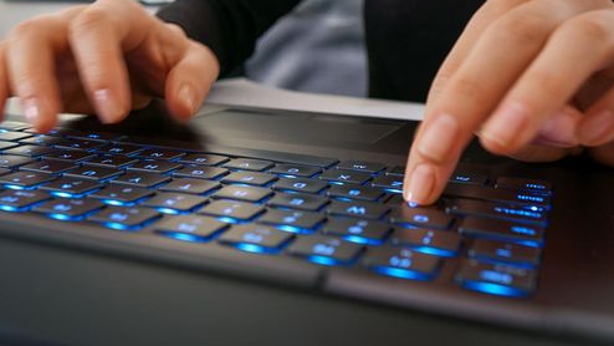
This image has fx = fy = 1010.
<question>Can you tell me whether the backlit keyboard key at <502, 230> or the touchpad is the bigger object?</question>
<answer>Going with the touchpad.</answer>
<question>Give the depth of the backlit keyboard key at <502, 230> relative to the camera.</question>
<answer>The depth is 31.7cm.</answer>
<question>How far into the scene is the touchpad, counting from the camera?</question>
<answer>46.9cm, roughly.</answer>
